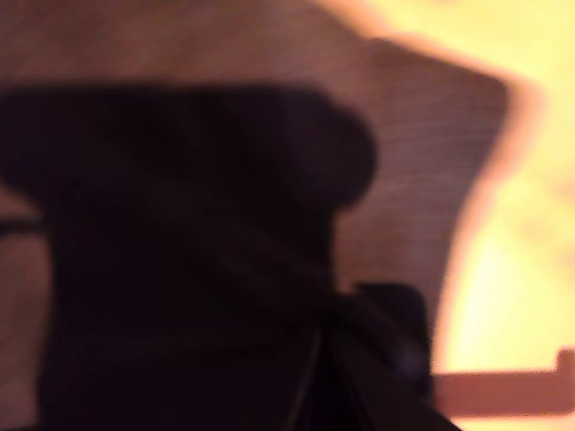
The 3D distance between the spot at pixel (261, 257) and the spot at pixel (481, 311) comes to 6.7 centimeters.
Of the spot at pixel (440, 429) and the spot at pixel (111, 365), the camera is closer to the spot at pixel (440, 429).
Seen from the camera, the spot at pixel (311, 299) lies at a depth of 13.4 centimeters.
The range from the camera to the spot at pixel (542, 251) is 15.0 centimeters.
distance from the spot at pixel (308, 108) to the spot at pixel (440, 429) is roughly 8.2 centimeters
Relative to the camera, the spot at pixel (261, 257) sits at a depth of 13.5 centimeters.
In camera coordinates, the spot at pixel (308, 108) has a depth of 13.2 centimeters.
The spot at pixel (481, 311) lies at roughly 15.0 centimeters from the camera.
